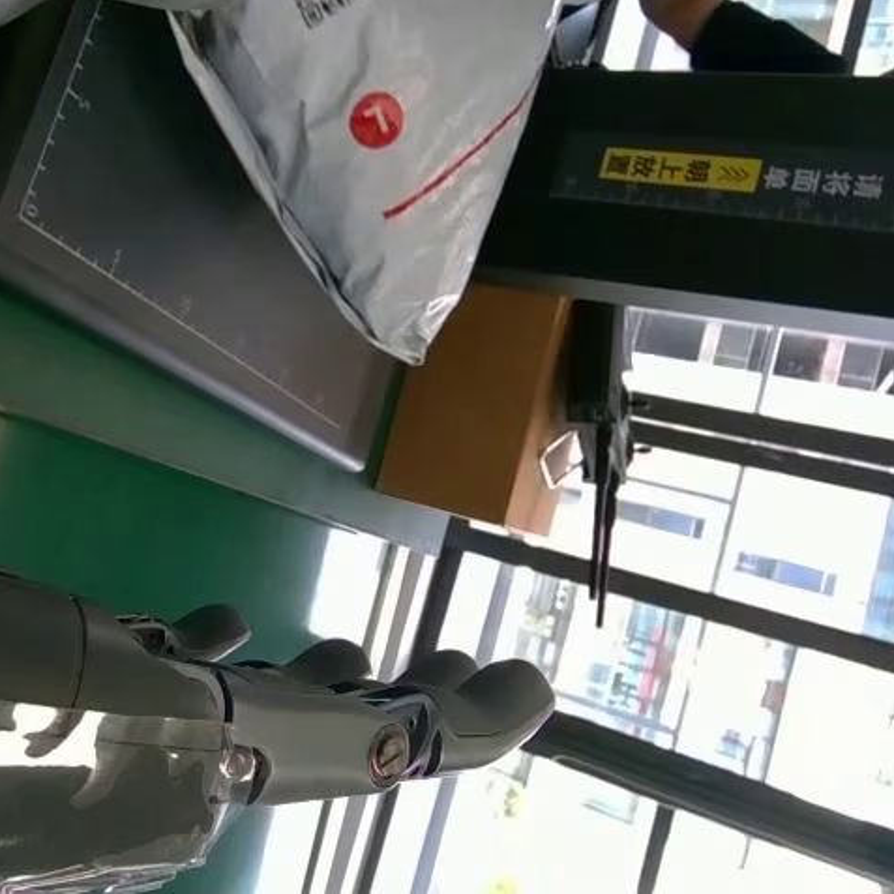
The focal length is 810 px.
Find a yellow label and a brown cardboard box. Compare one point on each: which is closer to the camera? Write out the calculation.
Yellow label: pixel (651, 167), depth ≈ 51.4 cm
Brown cardboard box: pixel (480, 415), depth ≈ 67.5 cm
Compare the depths: 51.4 < 67.5
Closer: yellow label
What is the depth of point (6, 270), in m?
0.29
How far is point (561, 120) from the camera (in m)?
0.54
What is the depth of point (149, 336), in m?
0.36
